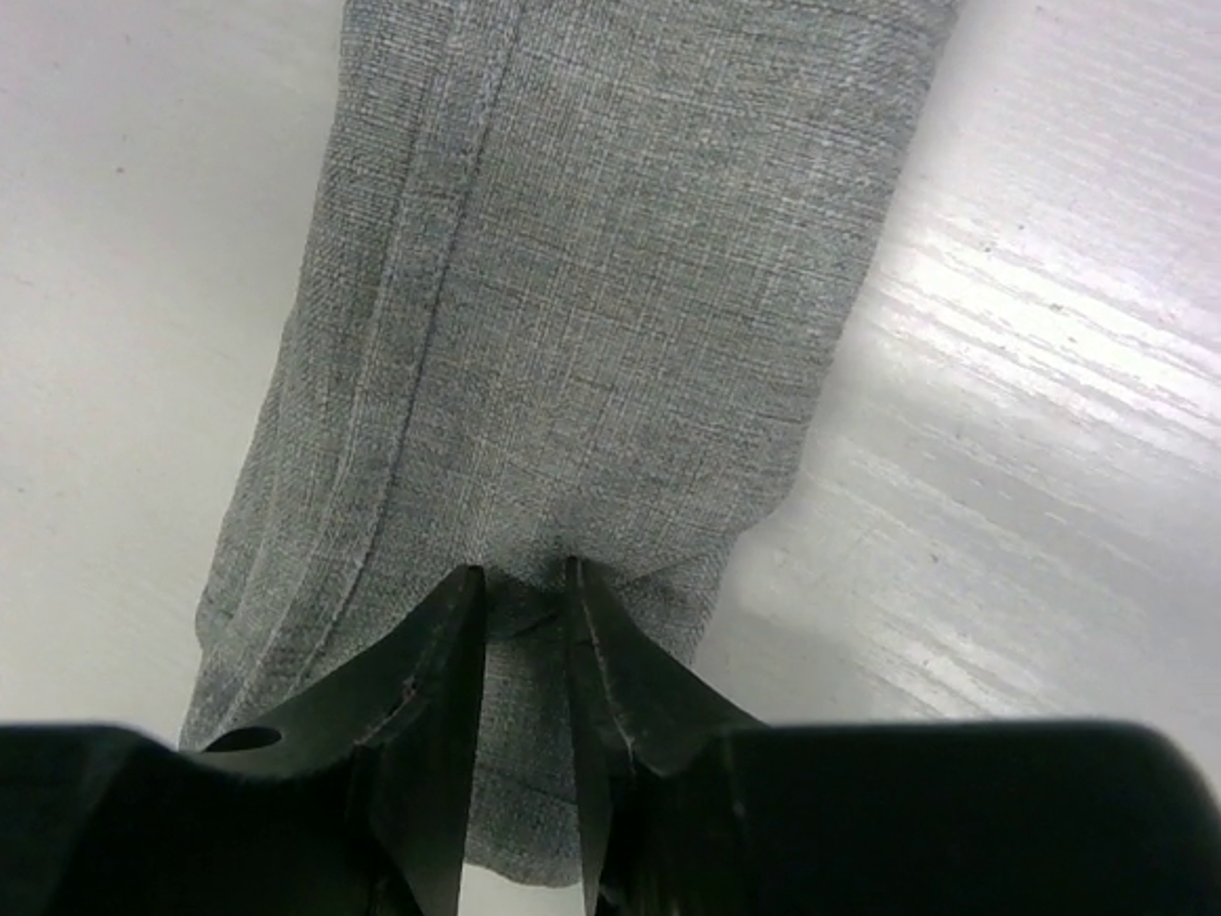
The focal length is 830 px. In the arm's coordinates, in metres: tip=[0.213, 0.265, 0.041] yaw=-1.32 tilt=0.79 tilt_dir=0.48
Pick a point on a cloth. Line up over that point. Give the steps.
Cloth: at (591, 280)
Going straight down, the gripper lands at: (523, 581)
Offset right in the picture ≈ 0.013 m
Offset up in the picture ≈ 0.052 m
Picture right, in the arm's axes = (cos(yaw), sin(yaw)) = (cos(-1.32), sin(-1.32)) = (0.248, -0.969)
Picture up, in the arm's axes = (-sin(yaw), cos(yaw)) = (0.969, 0.248)
Move = offset right × picture right + offset up × picture up = 0.013 × (0.248, -0.969) + 0.052 × (0.969, 0.248) = (0.054, 0.000) m
New position = tip + move = (0.213, 0.265) + (0.054, 0.000) = (0.267, 0.265) m
Distance to move = √(0.054² + 0.000²) = 0.054 m
Lined up to begin with (within 0.02 m)? 0.054 ≥ 0.02, so no
